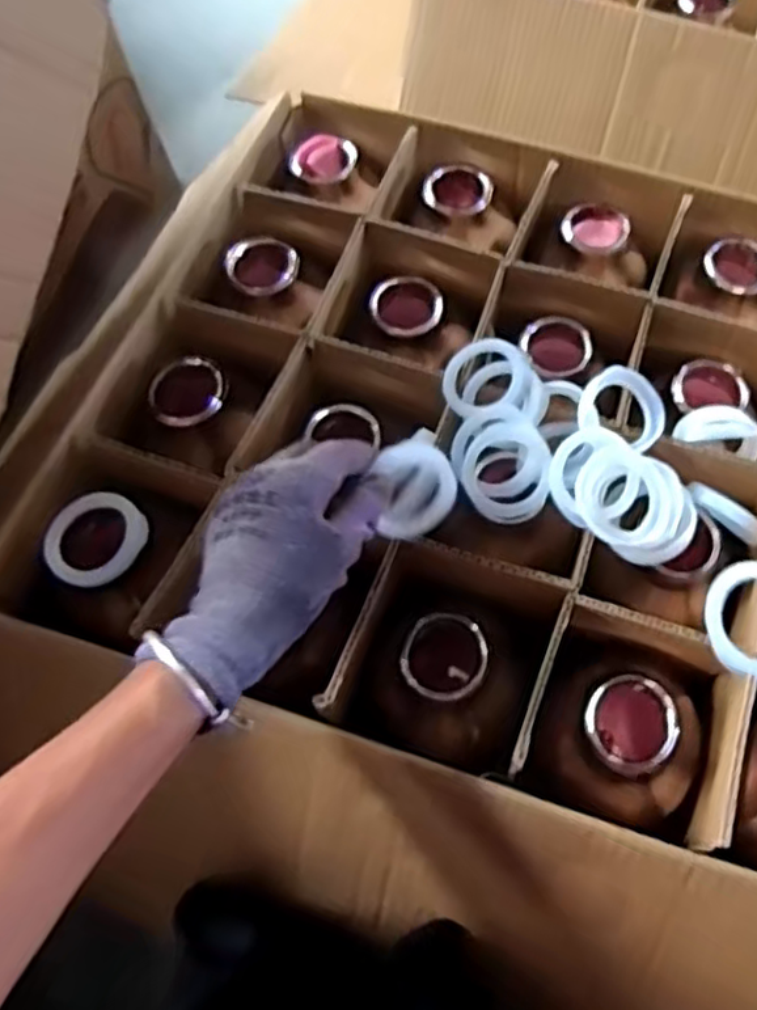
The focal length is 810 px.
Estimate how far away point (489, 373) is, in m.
0.540
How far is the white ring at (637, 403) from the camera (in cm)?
53.2
